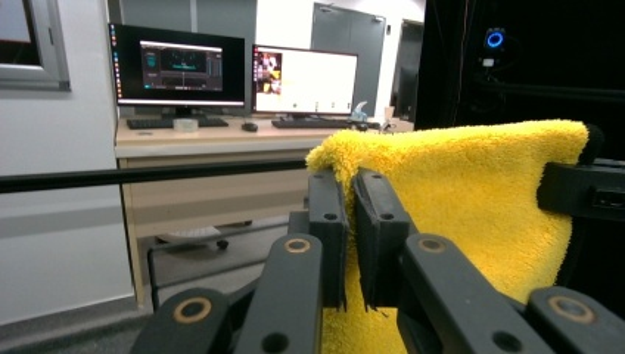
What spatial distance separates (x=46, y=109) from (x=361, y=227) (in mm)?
1297

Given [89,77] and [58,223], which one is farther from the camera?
[58,223]

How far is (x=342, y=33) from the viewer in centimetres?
511.1

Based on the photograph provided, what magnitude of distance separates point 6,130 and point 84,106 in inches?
8.71

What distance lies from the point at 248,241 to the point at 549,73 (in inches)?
67.20

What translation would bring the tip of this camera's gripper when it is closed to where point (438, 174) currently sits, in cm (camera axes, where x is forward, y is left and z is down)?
(4.2, -5.1, -0.9)

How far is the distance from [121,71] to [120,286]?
941 mm

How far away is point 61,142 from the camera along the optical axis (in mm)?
1064

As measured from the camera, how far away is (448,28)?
1333mm

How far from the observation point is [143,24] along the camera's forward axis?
1595mm

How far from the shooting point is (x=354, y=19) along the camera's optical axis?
5.15 meters

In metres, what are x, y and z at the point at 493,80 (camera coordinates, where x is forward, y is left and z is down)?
(1.395, -0.790, -0.425)

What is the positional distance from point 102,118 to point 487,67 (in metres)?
1.56

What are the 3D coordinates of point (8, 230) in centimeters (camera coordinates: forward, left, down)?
(107.4, 103.1, 18.1)

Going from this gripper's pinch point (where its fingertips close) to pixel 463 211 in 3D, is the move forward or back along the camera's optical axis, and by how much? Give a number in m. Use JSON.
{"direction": "forward", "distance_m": 0.049}

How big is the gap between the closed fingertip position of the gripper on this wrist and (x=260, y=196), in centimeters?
145.4

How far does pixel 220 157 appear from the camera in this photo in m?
1.34

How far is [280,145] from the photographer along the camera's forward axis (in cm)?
144.2

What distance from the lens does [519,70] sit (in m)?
1.34

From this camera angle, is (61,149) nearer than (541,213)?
No

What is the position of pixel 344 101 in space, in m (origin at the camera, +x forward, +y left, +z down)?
(1.909, -0.185, -0.454)

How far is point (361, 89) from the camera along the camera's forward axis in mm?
5584

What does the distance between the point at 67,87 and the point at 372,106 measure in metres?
5.24

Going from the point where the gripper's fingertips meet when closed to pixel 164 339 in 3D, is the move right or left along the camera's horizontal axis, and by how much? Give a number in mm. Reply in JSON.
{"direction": "left", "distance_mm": 33}

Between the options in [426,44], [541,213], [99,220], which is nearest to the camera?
[541,213]

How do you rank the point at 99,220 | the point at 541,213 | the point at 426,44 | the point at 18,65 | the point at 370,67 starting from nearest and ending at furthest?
the point at 541,213 < the point at 18,65 < the point at 99,220 < the point at 426,44 < the point at 370,67

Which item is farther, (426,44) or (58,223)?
(426,44)
